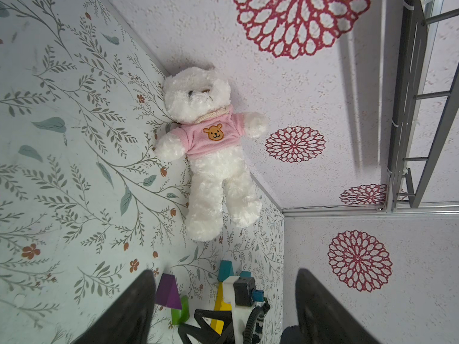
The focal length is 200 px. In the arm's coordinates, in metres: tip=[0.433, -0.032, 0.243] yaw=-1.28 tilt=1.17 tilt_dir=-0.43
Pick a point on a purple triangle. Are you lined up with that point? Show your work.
Purple triangle: pixel (167, 299)
Where the gripper would land, going straight down: (228, 278)
Error right in the image ≈ 0.158 m (as if seen from straight overhead; perspective puts the point's pixel left of the landing spot)
Error up in the image ≈ -0.073 m
Image right, in the arm's axes = (cos(yaw), sin(yaw)) = (cos(-1.28), sin(-1.28)) = (0.287, -0.958)
Image up, in the arm's axes = (-sin(yaw), cos(yaw)) = (0.958, 0.287)
Move = error right × image right + error up × image up = 0.158 × (0.287, -0.958) + (-0.073) × (0.958, 0.287) = (-0.025, -0.172) m
Goal = tip + move = (0.433, -0.032) + (-0.025, -0.172) = (0.408, -0.204) m
Distance to move = √((-0.025)² + (-0.172)²) = 0.174 m
Lined up (within 0.02 m)? 0.174 ≥ 0.02, so no
